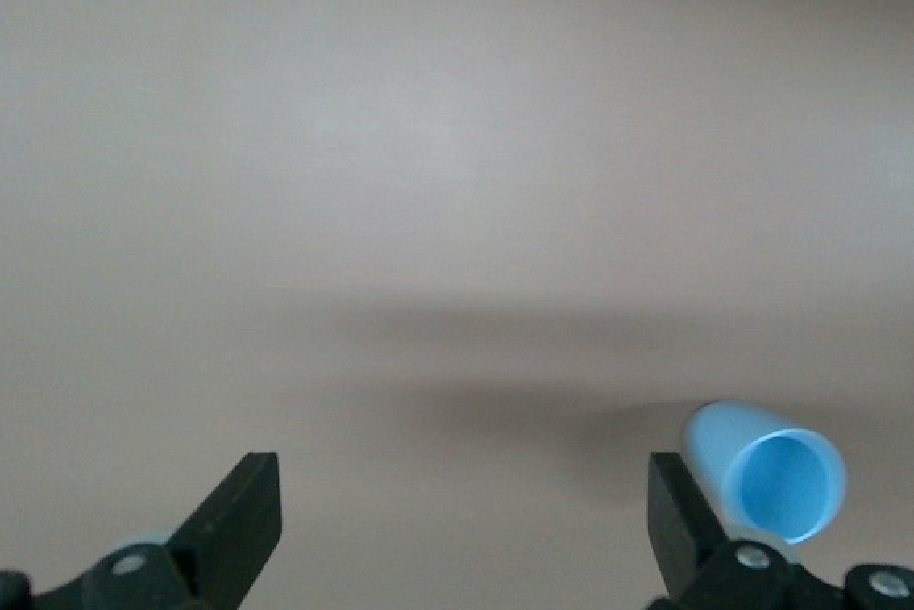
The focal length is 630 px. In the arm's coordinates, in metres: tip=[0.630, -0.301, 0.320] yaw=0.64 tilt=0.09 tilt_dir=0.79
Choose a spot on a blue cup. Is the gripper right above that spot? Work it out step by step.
Blue cup: pixel (774, 473)
Where the gripper would land: (454, 278)
Gap right in the picture ≈ 0.236 m
Gap up in the picture ≈ -0.147 m
Picture right, in the arm's axes = (cos(yaw), sin(yaw)) = (cos(0.64), sin(0.64)) = (0.802, 0.597)
Picture up, in the arm's axes = (-sin(yaw), cos(yaw)) = (-0.597, 0.802)
Move = gap right * picture right + gap up * picture up = 0.236 * (0.802, 0.597) + (-0.147) * (-0.597, 0.802) = (0.277, 0.023) m
Goal = tip + move = (0.630, -0.301) + (0.277, 0.023) = (0.907, -0.278) m
Length of the move = sqrt(0.277^2 + 0.023^2) = 0.278 m
Lined up (within 0.02 m)? 0.278 >= 0.02, so no
